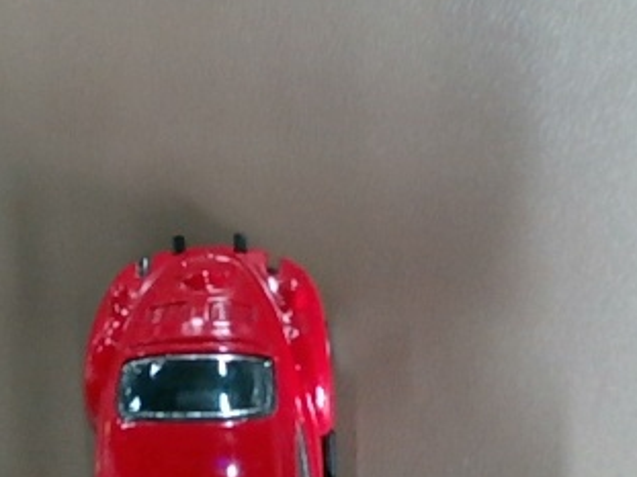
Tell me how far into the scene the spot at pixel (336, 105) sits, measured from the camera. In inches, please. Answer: 6.0
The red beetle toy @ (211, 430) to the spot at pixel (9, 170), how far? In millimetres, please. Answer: 73
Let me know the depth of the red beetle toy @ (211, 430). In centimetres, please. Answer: 12.5
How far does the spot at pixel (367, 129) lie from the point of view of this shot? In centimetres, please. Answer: 15.2
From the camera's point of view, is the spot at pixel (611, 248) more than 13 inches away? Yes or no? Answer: no
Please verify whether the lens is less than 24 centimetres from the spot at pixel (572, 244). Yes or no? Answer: yes
